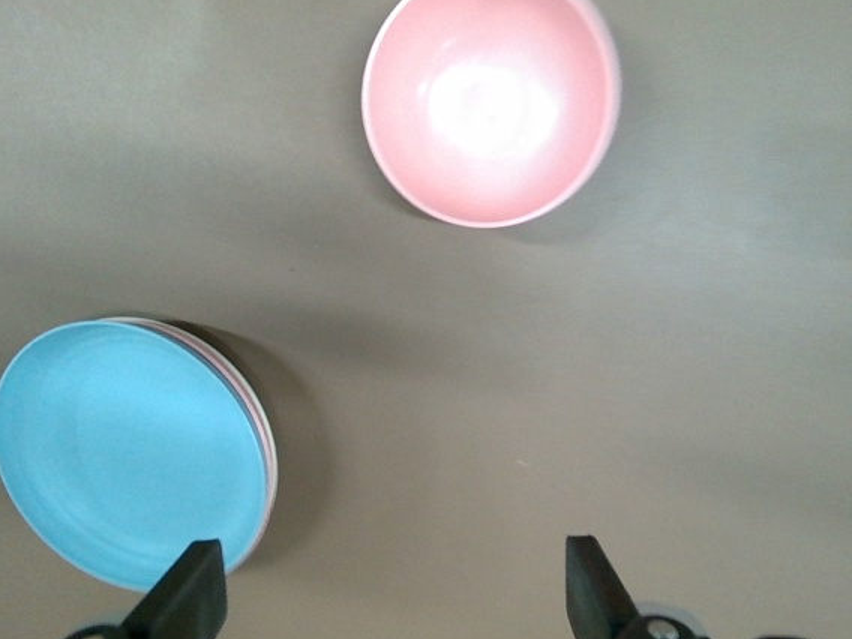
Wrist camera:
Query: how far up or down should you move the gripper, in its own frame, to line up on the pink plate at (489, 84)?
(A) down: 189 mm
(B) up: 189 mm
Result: (B)
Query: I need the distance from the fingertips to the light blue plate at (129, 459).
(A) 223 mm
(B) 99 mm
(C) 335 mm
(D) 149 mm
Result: (C)
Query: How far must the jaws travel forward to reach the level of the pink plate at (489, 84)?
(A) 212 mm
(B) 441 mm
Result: (A)
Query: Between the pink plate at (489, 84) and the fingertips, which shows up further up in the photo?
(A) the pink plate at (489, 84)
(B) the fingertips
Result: (A)
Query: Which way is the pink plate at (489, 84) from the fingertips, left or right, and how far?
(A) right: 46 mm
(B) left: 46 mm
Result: (A)
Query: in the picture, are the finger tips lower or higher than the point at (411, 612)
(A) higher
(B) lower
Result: (A)
